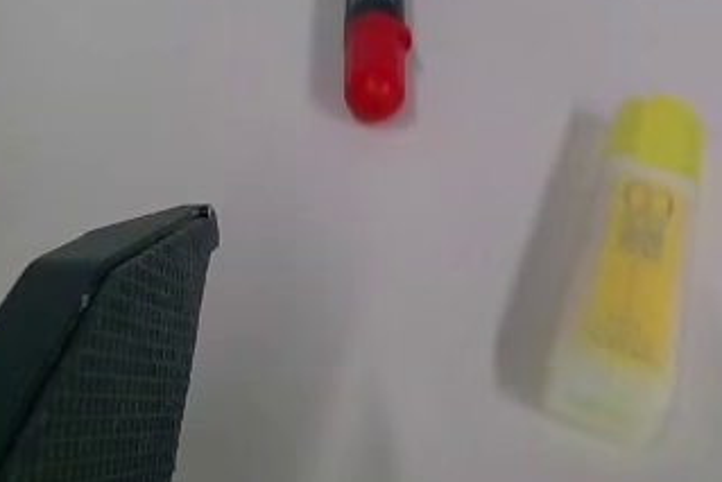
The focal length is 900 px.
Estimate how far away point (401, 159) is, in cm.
21.6
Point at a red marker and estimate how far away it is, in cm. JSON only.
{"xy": [374, 32], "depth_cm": 23.7}
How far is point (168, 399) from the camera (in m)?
0.088
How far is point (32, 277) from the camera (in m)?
0.075
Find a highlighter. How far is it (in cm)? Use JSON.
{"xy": [625, 265], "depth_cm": 18.6}
